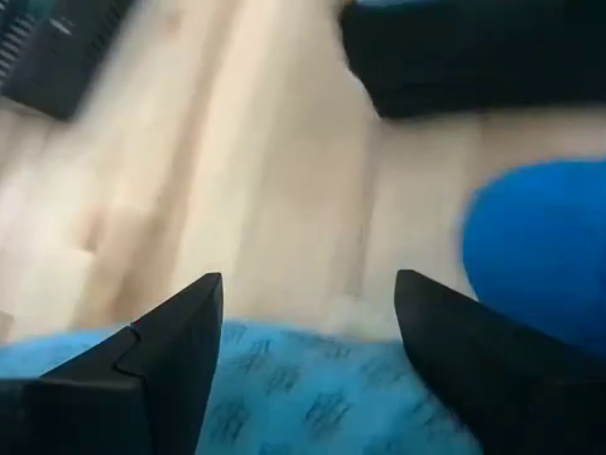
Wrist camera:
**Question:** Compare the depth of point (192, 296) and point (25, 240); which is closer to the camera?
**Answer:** point (192, 296)

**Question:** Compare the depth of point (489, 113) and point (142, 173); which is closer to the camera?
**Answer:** point (489, 113)

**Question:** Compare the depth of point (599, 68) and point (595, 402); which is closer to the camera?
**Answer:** point (595, 402)

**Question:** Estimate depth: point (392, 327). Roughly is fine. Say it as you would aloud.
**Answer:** fifteen centimetres

